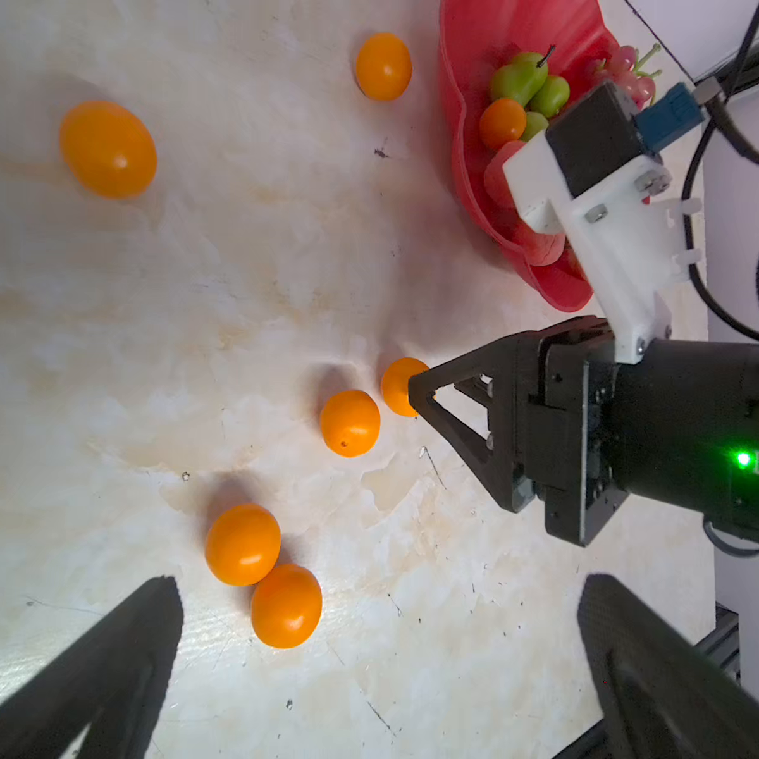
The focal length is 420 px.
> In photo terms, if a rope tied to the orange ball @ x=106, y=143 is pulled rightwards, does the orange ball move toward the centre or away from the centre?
Toward the centre
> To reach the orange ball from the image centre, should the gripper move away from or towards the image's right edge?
Away from
